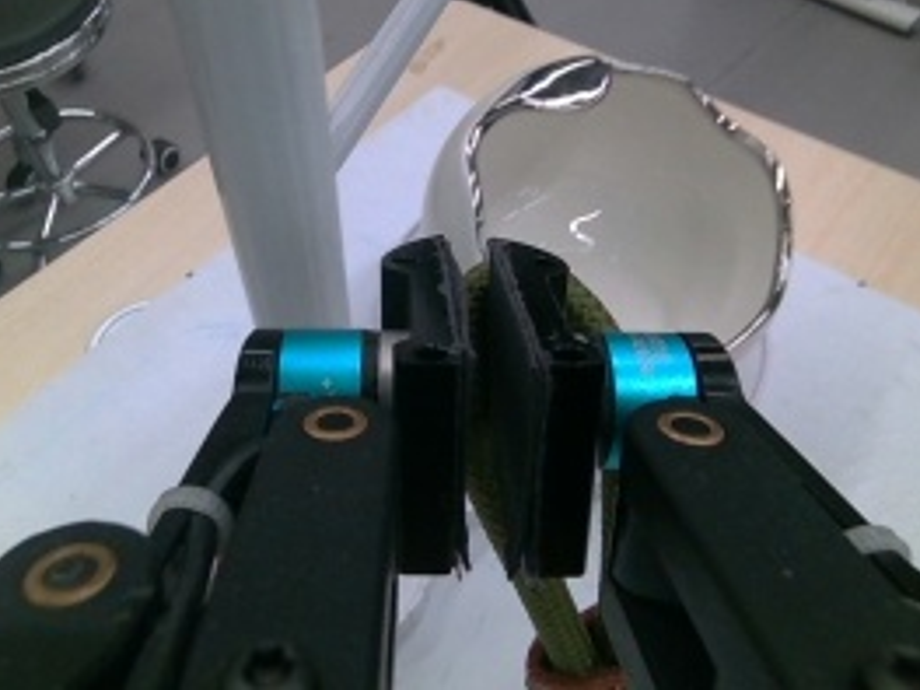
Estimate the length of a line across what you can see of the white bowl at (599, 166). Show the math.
True span ≈ 12.7 cm
Edges: (460, 130), (787, 255)
Span in the image = √((787 − 460)² + (255 − 130)²) = 350 px
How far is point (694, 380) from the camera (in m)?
0.076
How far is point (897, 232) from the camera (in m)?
0.400
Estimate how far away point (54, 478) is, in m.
0.303
